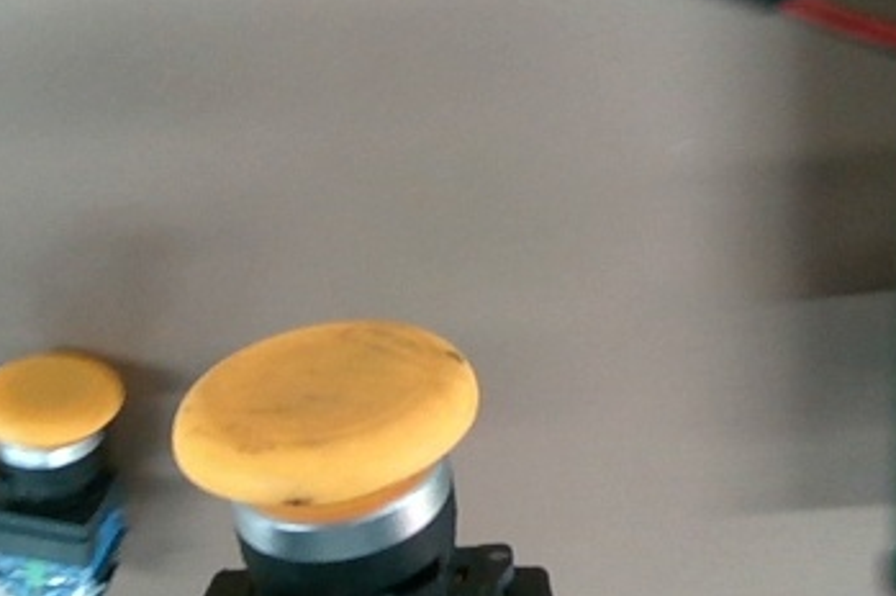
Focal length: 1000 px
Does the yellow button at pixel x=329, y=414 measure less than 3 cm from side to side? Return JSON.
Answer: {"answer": false}
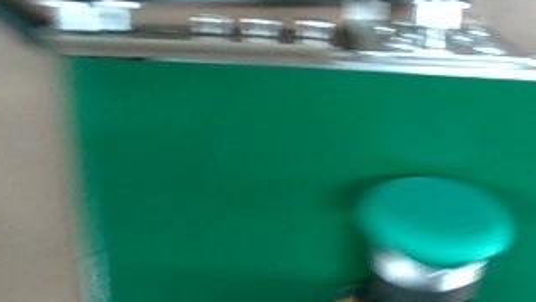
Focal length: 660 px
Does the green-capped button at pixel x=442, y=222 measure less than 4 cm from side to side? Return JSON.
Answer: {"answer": true}
